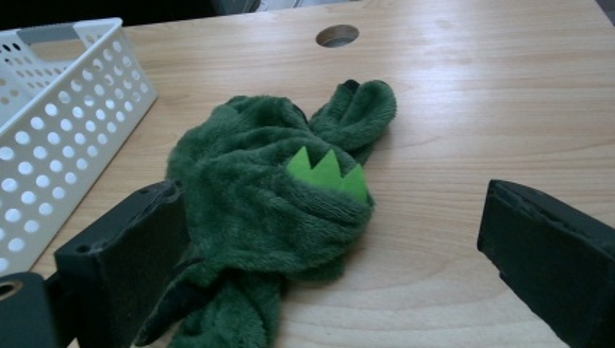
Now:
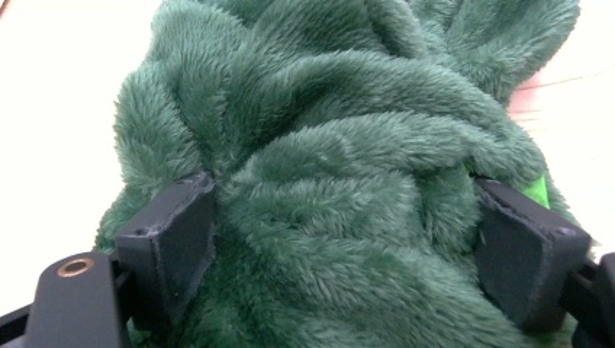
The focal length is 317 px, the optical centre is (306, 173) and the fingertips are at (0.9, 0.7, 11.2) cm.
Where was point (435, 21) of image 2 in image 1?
[333, 117]
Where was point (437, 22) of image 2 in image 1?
[334, 117]
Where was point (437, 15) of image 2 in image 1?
[334, 114]
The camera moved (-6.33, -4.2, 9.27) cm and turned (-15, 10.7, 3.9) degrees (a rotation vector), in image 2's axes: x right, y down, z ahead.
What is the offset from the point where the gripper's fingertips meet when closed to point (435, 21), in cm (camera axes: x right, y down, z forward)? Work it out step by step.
Match in image 1: (333, 117)
Lens distortion: small
Corrected for the turn = (333, 117) rotated by (15, -10.7, -3.9) degrees = (266, 25)
Shift in x = 266 − 435 = -169 px
Pixels from centre = 266 − 306 = -40 px
Depth = (focal length × move right − pixels from centre × move ahead) / shift = (317 × (-6.33) − (-40) × 9.27) / (-169) = (-2006.61 − (-370.8)) / (-169) = -1635.81 / (-169) = 9.7 cm
Right of the camera = (x − centre x) × depth / focal length = (435 − 306) × 9.7 / 317 = 3.9 cm
Down from the camera = (y − centre y) × depth / focal length = (21 − 173) × 9.7 / 317 = -4.7 cm
Offset = (right, down, depth) − fingertips = (3.9, -4.7, 9.7) − (0.9, 0.7, 11.2) = (3.0, -5.4, -1.5) cm
If I closed now, would that point be between the fingertips? no
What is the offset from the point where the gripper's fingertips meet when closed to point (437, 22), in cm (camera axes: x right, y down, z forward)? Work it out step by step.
Match in image 1: (334, 117)
Lens distortion: small
Corrected for the turn = (334, 117) rotated by (15, -10.7, -3.9) degrees = (267, 25)
Shift in x = 267 − 437 = -170 px
Pixels from centre = 267 − 306 = -39 px
Depth = (focal length × move right − pixels from centre × move ahead) / shift = (317 × (-6.33) − (-39) × 9.27) / (-170) = (-2006.61 − (-361.53)) / (-170) = -1645.08 / (-170) = 9.7 cm
Right of the camera = (x − centre x) × depth / focal length = (437 − 306) × 9.7 / 317 = 4.0 cm
Down from the camera = (y − centre y) × depth / focal length = (22 − 173) × 9.7 / 317 = -4.6 cm
Offset = (right, down, depth) − fingertips = (4.0, -4.6, 9.7) − (0.9, 0.7, 11.2) = (3.1, -5.3, -1.5) cm
If I closed now, would that point be between the fingertips? no
